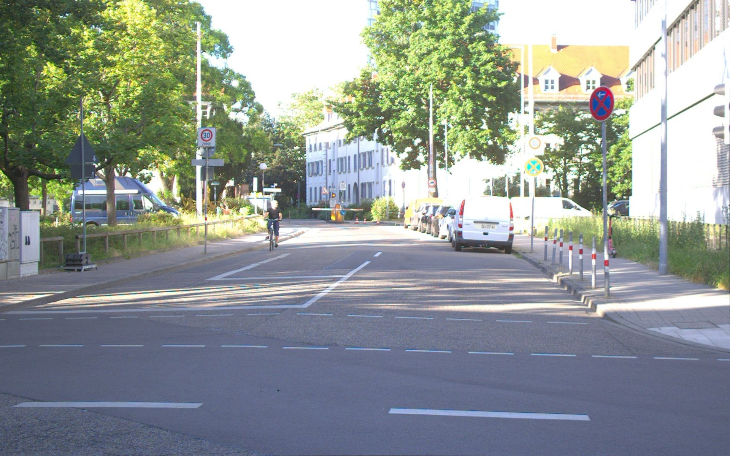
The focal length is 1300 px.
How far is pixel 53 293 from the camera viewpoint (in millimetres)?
23431

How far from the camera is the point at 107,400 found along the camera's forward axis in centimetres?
1039

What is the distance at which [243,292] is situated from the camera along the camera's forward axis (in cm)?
2351

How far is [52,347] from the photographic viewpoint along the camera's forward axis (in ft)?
47.7

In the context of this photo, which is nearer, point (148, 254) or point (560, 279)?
point (560, 279)

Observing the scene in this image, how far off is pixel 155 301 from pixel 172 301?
0.31 m

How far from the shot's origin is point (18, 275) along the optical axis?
2625 centimetres

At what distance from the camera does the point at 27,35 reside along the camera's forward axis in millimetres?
29734

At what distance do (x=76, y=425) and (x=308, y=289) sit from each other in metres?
14.8

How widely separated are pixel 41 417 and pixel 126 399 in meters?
0.90

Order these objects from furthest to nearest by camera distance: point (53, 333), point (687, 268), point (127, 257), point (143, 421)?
point (127, 257), point (687, 268), point (53, 333), point (143, 421)

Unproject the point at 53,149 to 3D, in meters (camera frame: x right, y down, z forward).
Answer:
(-8.95, -2.14, 37.74)

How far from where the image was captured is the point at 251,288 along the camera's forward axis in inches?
966

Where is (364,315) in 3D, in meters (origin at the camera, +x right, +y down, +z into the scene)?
(0.02, 1.29, 18.46)

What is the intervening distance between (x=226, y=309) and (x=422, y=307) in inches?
120

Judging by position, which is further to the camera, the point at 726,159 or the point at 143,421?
the point at 726,159

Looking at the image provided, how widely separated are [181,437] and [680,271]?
20900 mm

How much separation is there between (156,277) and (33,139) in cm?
809

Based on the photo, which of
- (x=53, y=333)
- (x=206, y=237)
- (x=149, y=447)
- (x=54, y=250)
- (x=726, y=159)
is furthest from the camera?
(x=206, y=237)

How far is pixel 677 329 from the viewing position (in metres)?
17.2

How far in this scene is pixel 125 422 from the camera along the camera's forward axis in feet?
30.6

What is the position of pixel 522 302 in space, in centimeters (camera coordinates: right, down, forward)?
(265, 130, 2157)

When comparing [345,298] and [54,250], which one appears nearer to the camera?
[345,298]
